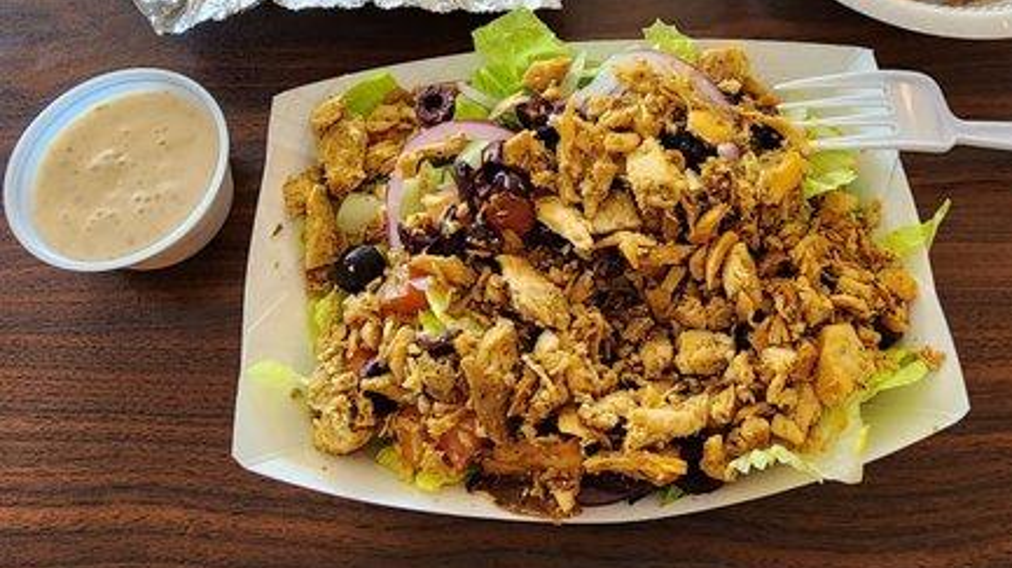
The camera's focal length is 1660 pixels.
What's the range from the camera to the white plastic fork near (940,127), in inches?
Approximately 22.8 in
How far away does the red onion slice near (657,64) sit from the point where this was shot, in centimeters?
Approximately 56.3 cm
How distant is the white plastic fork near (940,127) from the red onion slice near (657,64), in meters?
Approximately 0.102 m
